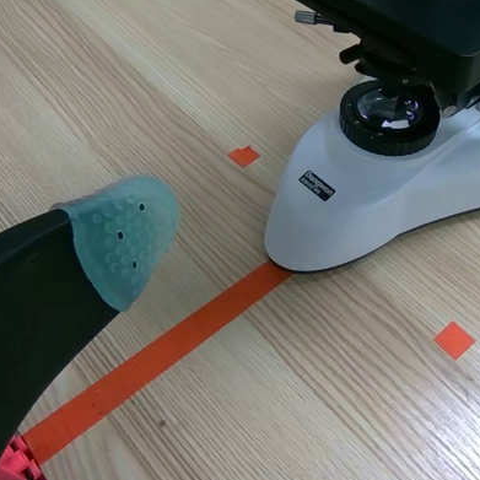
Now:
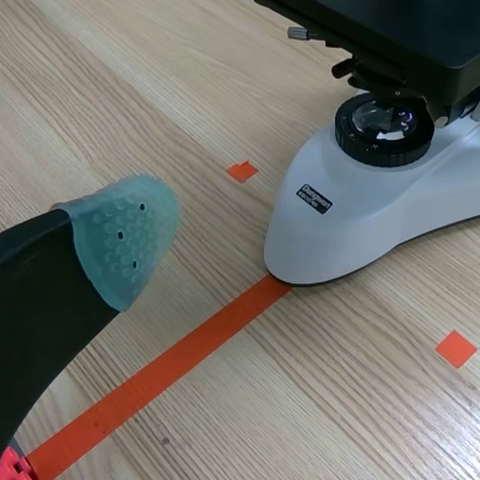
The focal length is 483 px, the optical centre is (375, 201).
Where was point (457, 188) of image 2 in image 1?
[460, 179]
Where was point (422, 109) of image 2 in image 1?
[430, 98]
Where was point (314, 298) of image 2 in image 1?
[314, 286]
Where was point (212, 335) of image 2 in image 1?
[211, 320]
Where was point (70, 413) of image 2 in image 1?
[67, 393]
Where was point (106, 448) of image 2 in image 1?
[102, 429]
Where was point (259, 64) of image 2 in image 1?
[263, 48]
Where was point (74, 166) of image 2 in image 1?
[74, 145]
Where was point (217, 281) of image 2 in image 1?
[217, 266]
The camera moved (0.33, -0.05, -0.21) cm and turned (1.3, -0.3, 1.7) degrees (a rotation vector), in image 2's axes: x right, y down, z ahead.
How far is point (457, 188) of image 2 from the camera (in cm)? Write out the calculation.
Match in image 1: (460, 179)
Lens distortion: small
Corrected for the turn = (460, 179) rotated by (-1.3, 0.3, -1.7) degrees = (462, 187)
Shift in x = 462 - 457 = 5 px, too small to triangulate
Depth ≈ 32.8 cm
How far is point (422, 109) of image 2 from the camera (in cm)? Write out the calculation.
Match in image 1: (430, 98)
Lens distortion: small
Corrected for the turn = (430, 98) rotated by (-1.3, 0.3, -1.7) degrees = (429, 108)
Shift in x = 429 - 422 = 7 px, too small to triangulate
Depth ≈ 32.7 cm
